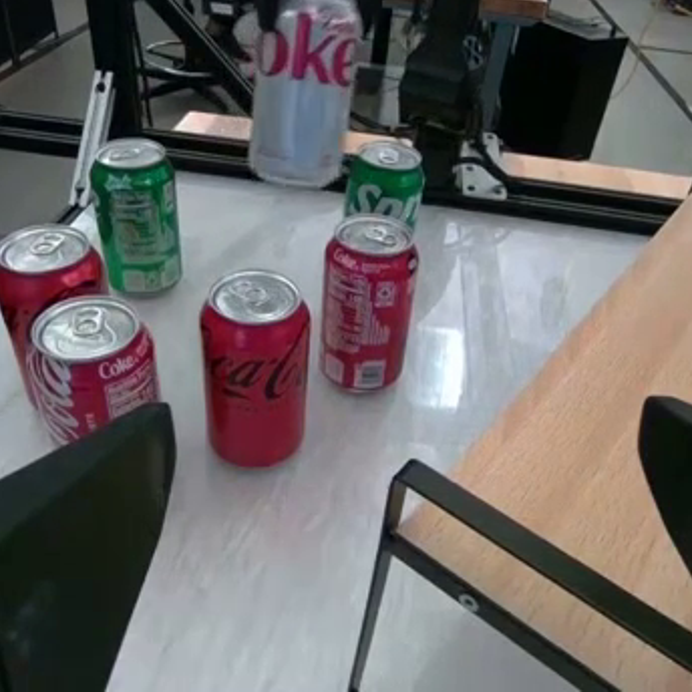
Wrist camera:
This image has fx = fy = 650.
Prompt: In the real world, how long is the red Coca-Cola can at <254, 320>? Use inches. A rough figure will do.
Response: 5 inches

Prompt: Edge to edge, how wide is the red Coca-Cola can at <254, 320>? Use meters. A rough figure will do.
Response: 0.06 meters

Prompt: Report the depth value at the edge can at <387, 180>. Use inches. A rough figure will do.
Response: 21 inches

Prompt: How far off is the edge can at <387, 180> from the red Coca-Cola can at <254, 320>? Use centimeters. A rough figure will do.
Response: 22 centimeters

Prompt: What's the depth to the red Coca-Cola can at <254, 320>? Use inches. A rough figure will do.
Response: 14 inches

